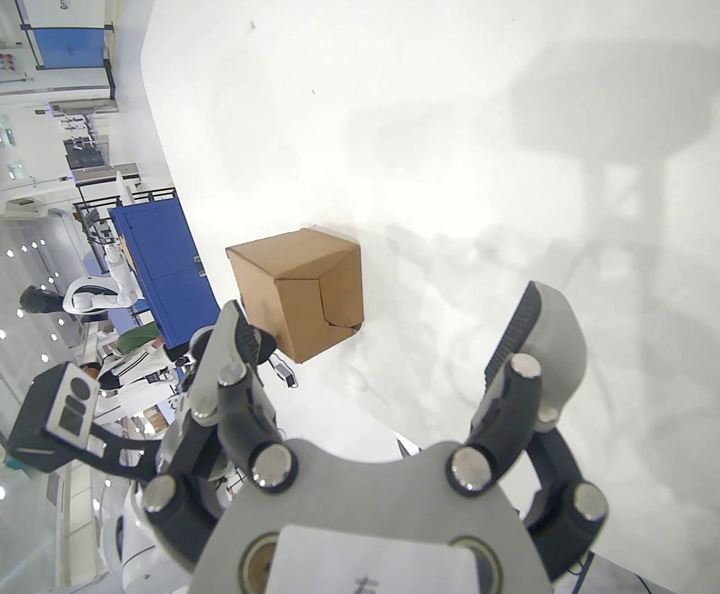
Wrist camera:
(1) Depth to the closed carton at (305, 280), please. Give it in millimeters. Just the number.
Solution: 197
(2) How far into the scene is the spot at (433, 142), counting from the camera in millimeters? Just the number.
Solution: 154
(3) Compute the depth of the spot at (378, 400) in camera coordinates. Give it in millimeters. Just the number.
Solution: 291
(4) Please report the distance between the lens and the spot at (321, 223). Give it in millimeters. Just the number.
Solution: 254
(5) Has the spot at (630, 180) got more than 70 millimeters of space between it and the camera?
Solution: Yep.
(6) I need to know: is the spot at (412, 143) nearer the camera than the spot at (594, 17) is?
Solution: Nope.
